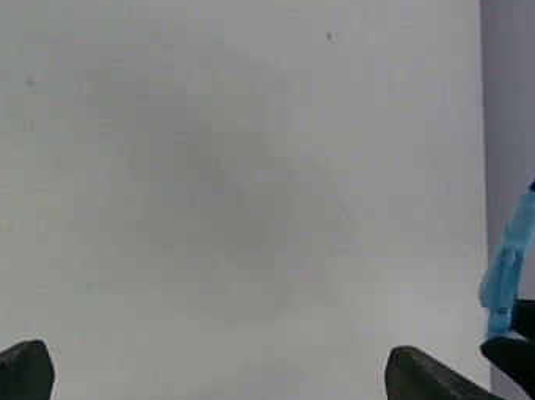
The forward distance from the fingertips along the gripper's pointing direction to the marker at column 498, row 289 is 0.10 m.
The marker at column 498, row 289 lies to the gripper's right.
